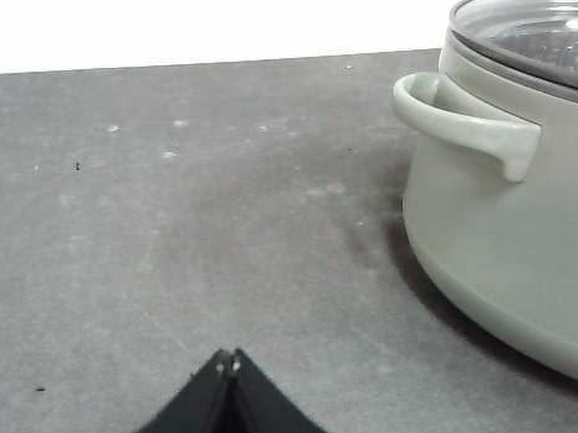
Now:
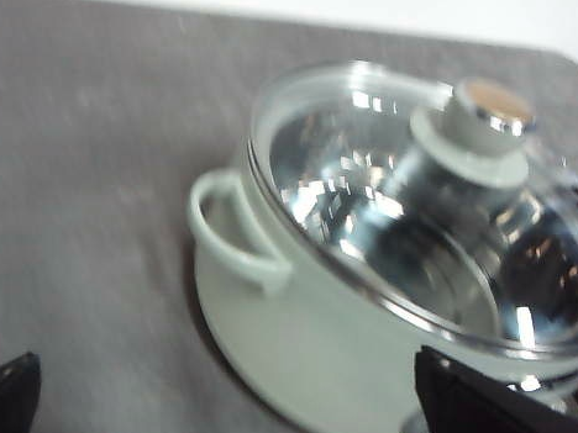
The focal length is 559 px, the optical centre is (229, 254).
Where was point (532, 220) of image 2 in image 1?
out of view
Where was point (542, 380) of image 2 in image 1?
out of view
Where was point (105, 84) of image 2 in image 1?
[282, 115]
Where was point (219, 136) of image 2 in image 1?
[406, 136]
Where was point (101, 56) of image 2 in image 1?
[275, 97]
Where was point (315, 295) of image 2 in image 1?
out of view
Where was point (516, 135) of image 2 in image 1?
out of view
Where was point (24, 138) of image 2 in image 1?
[211, 161]
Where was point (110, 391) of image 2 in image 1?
[327, 358]
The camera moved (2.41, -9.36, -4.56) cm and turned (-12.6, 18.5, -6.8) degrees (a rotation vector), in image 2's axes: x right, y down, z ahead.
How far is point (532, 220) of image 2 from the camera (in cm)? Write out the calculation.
Match in image 1: out of view, so can't triangulate
Depth ≈ 38.3 cm
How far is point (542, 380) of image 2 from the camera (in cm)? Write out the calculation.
Match in image 1: out of view, so can't triangulate
Depth ≈ 26.1 cm
